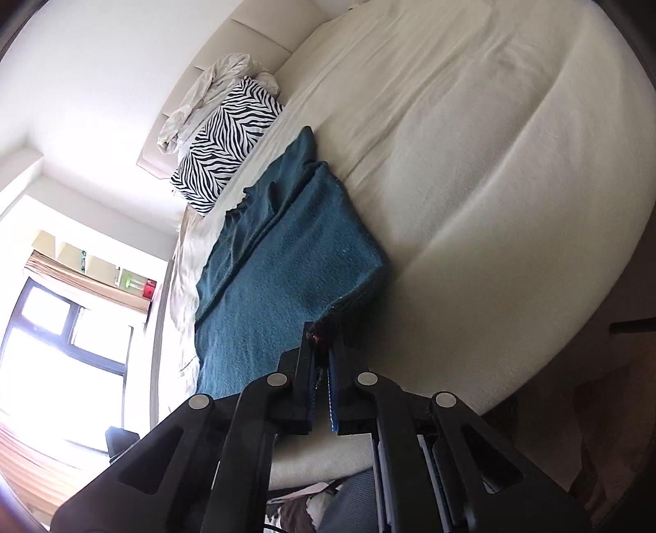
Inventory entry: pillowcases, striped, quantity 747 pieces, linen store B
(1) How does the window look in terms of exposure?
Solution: The window is overexposed, with its panes blown out to bright white.
(2) For this image, determine the depth of pixel 272,234. A rough figure will do. Tell me briefly.
Solution: Depth: 15 inches.
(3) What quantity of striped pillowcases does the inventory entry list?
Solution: 747 pieces
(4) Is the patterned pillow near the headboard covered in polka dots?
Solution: No, it has zebra-like stripes.
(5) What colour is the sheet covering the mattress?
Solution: Cream or off-white
